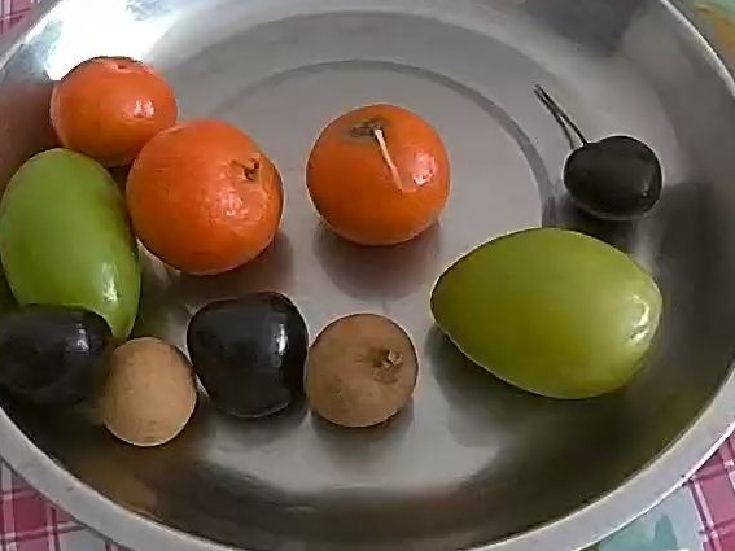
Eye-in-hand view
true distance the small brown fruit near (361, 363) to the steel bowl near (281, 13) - 14.4 cm
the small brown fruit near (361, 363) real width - 2.5 cm
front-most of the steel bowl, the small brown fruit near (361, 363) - The small brown fruit
